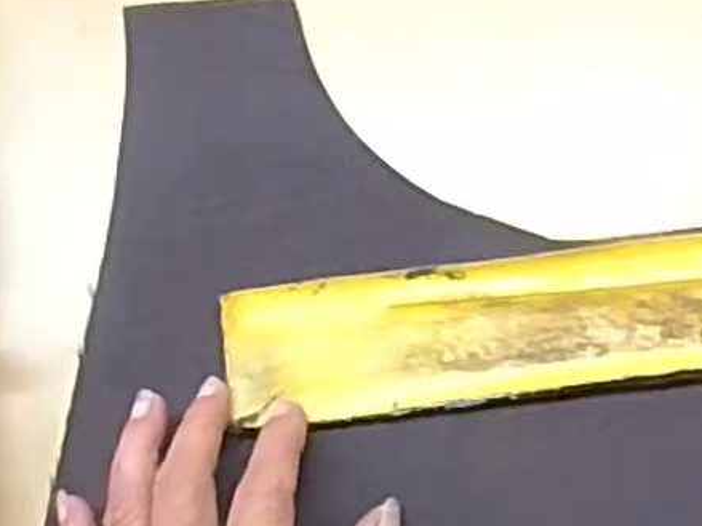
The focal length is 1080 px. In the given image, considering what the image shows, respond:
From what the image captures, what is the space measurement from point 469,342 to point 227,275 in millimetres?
84

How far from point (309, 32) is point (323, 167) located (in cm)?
5.3

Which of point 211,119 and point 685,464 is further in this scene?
point 211,119

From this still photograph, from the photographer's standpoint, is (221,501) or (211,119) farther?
(211,119)

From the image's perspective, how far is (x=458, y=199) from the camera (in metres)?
0.367

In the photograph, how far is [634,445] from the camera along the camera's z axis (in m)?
0.329

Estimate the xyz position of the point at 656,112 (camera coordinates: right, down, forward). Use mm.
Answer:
(108, -53, 378)

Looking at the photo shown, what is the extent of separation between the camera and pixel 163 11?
1.332 ft

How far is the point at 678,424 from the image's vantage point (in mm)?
328

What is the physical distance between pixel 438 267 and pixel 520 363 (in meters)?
0.042

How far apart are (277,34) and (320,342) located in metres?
0.118

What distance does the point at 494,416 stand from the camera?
339 mm

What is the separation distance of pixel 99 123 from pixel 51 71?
0.026m

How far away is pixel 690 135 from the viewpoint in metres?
0.371

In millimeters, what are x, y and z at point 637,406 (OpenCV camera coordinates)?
(90, 45, 332)

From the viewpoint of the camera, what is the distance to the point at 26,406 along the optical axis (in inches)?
14.19

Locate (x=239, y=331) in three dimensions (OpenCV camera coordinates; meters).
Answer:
(-0.037, 0.023, 0.357)

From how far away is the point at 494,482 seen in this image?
0.333 metres

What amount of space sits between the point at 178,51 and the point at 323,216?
0.280 feet

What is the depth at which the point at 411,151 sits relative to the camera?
1.240ft

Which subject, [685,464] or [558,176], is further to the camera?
[558,176]
